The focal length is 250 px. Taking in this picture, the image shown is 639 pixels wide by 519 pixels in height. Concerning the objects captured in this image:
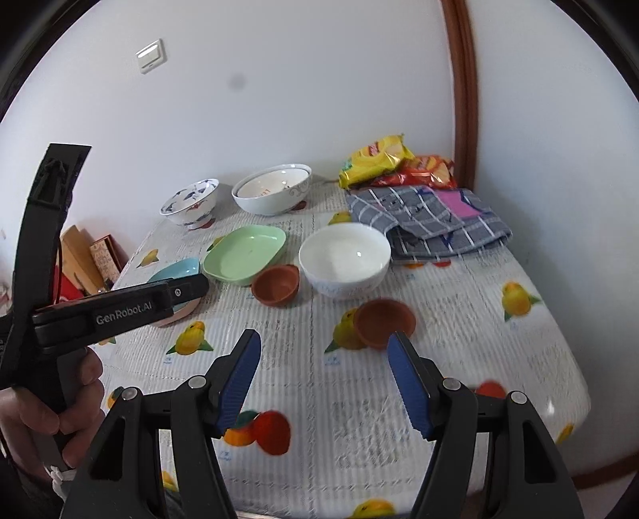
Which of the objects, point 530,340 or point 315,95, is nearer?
point 530,340

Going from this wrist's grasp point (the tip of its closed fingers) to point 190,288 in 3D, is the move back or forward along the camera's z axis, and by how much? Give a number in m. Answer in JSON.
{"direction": "forward", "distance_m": 0.032}

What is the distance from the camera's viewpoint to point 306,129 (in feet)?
1.850

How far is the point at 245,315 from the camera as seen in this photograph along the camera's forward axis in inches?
13.58

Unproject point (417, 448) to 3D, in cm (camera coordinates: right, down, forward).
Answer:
(9.2, 17.4, 18.5)

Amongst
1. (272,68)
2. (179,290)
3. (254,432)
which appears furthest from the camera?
(272,68)

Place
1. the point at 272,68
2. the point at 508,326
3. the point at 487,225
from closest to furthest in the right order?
the point at 508,326 < the point at 487,225 < the point at 272,68

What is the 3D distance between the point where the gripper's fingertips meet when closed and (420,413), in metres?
0.070

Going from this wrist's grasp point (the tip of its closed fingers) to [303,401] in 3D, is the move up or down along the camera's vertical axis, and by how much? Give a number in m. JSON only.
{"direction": "down", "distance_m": 0.106}

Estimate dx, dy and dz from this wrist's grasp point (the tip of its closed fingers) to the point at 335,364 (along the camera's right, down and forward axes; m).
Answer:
(0.011, 0.070, 0.142)

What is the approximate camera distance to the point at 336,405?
236 mm

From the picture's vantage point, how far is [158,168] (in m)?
0.583

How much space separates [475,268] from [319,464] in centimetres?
34.4

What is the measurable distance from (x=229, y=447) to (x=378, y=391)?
17.9 centimetres

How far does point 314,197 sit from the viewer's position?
57.9cm

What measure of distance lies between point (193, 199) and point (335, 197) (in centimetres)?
41.4

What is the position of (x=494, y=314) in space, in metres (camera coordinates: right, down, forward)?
(0.230, 0.058, 0.274)

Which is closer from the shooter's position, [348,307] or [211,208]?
[348,307]

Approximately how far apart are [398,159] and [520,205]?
308 millimetres

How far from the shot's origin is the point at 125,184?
23.29 inches

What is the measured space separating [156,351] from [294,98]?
62.7 centimetres

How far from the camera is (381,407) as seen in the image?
0.226m

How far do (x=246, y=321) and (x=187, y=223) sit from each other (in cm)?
36.6

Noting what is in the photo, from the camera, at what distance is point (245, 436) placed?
21.7 cm

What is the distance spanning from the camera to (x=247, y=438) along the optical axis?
215 mm

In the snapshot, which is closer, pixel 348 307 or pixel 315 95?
pixel 348 307

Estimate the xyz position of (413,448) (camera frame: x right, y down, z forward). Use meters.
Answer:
(0.088, 0.174, 0.186)
